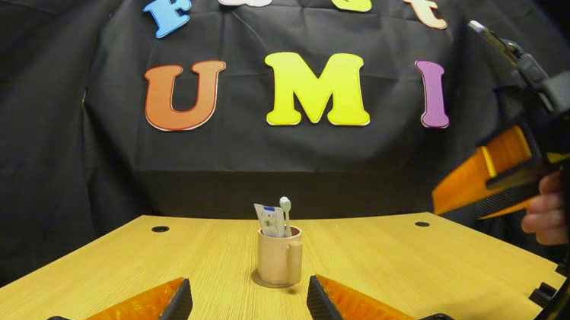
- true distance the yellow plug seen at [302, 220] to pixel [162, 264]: not in frame
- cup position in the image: [279, 256]
